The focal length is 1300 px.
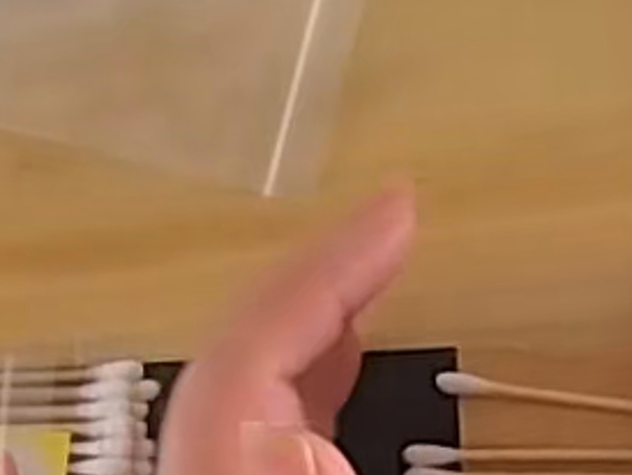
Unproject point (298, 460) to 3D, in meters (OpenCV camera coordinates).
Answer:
(-0.003, 0.032, 0.187)

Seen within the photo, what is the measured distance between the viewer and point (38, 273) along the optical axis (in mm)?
297

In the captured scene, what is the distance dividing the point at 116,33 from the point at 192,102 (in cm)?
2.5

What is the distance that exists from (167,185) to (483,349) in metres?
0.08

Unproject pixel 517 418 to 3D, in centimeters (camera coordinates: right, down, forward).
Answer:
(4.4, 3.9, 28.5)

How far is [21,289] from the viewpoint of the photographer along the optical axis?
0.30 metres

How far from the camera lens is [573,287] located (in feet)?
0.94

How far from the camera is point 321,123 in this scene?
296 millimetres

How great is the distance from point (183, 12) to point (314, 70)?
3.5 cm

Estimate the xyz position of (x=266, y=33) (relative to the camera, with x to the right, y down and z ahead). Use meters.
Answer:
(-0.012, -0.047, 0.302)

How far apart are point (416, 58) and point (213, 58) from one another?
47 millimetres

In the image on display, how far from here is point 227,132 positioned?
11.76 inches

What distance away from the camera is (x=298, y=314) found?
0.22 meters

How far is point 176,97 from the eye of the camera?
301 millimetres

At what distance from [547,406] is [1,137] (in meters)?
0.14

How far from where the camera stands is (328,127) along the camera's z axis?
296mm

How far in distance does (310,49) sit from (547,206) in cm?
6.5

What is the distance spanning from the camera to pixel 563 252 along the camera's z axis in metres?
0.29
